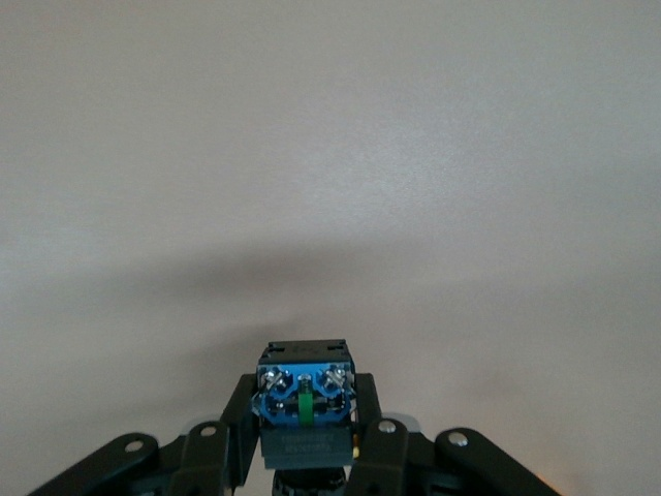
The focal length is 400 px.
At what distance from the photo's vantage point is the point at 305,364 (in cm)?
14.0

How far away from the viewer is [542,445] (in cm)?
27.1

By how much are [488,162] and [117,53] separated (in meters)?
0.24

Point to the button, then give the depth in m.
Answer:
(305, 395), 0.139 m

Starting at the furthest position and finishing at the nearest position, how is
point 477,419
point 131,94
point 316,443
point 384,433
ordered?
point 477,419
point 131,94
point 316,443
point 384,433

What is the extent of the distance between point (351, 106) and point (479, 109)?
3.22 inches

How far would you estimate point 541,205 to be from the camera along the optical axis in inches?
10.19

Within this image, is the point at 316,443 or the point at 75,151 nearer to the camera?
the point at 316,443

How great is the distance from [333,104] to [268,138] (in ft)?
0.15

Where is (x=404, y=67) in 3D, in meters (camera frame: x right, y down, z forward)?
(0.045, -0.115, 0.251)

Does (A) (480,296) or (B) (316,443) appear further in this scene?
(A) (480,296)

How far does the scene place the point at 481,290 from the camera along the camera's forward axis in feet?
0.86

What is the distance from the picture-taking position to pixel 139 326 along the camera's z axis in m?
0.26

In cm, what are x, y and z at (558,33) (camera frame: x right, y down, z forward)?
(14.3, -13.7, 25.1)

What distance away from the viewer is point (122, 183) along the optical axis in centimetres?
25.2

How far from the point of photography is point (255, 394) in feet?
0.48

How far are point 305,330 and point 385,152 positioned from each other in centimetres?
12.6

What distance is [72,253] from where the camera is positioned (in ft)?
0.84
